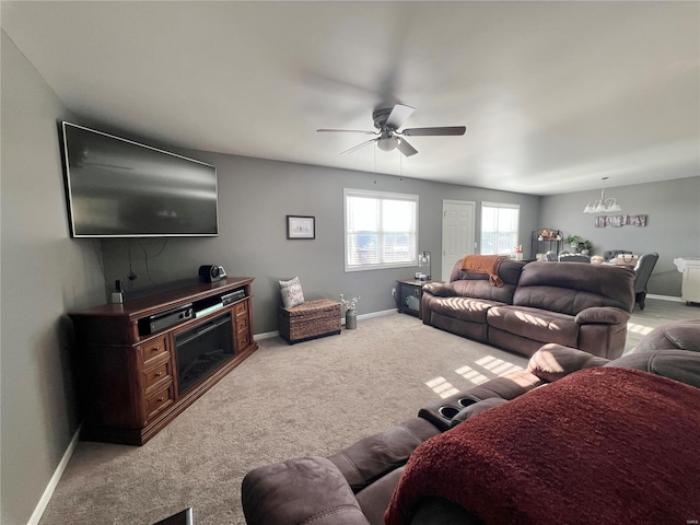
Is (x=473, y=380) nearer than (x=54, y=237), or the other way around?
(x=54, y=237)

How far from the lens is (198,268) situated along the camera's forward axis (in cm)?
345

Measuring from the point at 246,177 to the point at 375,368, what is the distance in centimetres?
294

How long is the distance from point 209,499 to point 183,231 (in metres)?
2.47

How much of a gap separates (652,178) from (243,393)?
27.9 ft

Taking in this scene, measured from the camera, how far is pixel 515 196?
7.30 metres

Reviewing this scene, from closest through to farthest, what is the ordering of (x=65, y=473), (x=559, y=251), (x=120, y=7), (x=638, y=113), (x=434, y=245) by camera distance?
(x=120, y=7) < (x=65, y=473) < (x=638, y=113) < (x=434, y=245) < (x=559, y=251)

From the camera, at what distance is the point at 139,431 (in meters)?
1.91

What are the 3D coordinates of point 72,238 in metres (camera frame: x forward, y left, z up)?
(2.15, 2.18, 0.18)

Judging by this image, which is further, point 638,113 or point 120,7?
point 638,113

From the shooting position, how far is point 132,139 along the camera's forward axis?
2977mm

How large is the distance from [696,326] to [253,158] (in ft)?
13.8

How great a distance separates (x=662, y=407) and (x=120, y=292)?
302cm

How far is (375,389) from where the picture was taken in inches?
100

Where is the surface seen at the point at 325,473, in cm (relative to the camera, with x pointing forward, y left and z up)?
(86, 8, -66)

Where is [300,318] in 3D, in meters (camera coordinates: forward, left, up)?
(3.68, 0.67, -0.76)

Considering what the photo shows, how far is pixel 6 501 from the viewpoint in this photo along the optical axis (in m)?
1.21

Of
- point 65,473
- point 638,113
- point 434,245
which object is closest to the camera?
point 65,473

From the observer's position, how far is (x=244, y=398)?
7.99 ft

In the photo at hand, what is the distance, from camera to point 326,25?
1479 millimetres

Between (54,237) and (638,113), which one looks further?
(638,113)

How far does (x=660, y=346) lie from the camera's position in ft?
4.27

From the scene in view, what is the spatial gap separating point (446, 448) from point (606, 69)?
2711mm
